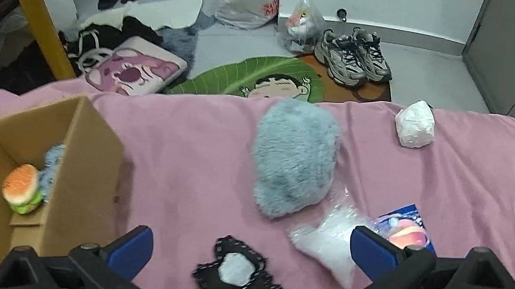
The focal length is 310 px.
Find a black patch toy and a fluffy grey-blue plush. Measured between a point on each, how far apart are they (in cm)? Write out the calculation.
Black patch toy: pixel (237, 271), depth ≈ 23.2 cm
Fluffy grey-blue plush: pixel (295, 157), depth ≈ 23.4 cm
Difference across the image ≈ 10.1 cm
Depth difference = 23.4 - 23.2 = 0.2 cm
Straight-line distance = √(difference across the image² + depth difference²) = √(10.1² + 0.2²) = 10.1 cm
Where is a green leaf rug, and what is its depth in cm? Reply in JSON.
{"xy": [256, 79], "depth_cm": 105.7}
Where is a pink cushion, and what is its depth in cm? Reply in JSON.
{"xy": [135, 72], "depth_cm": 96.1}
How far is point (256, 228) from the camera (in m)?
0.270
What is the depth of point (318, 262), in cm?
24.6
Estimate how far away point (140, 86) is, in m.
0.935
